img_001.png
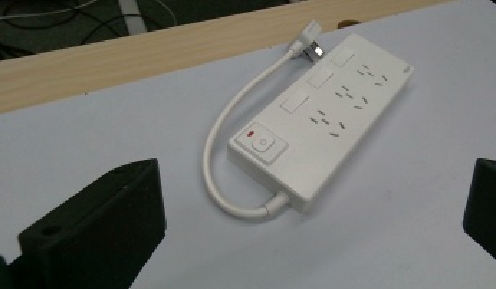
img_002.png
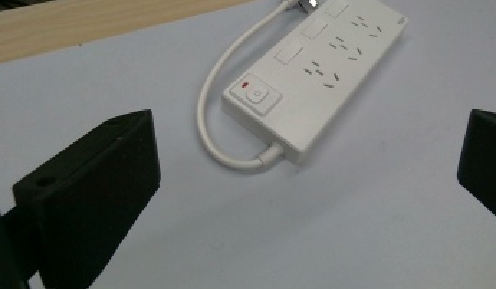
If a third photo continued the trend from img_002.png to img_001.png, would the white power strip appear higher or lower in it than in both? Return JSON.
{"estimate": "lower"}

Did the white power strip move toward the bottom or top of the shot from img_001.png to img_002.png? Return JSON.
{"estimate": "top"}

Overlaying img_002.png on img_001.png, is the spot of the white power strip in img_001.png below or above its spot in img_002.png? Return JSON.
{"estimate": "below"}

